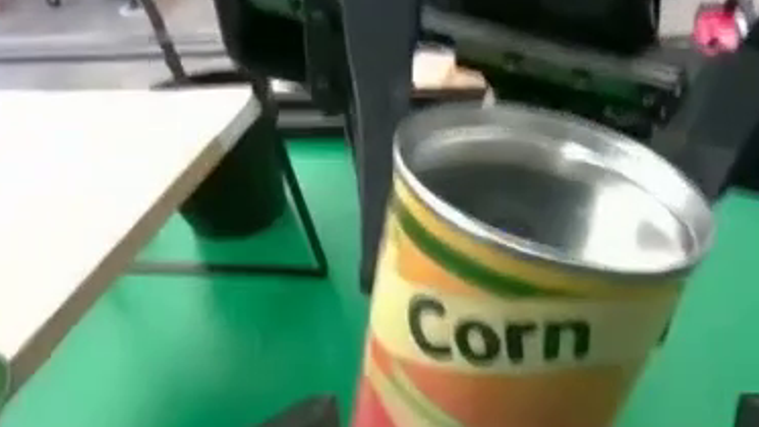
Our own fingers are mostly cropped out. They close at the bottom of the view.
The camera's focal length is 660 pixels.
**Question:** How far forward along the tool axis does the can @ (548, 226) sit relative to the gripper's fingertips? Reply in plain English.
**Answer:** For the fingertips to be even with the can @ (548, 226), the arm must advance 1.6 centimeters.

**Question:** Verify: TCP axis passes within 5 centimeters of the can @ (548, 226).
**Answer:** yes

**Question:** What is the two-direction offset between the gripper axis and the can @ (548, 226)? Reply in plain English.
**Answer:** The in-plane displacement from the gripper axis to the can @ (548, 226) amounts to 0.2 centimeters right and 2.9 centimeters up.

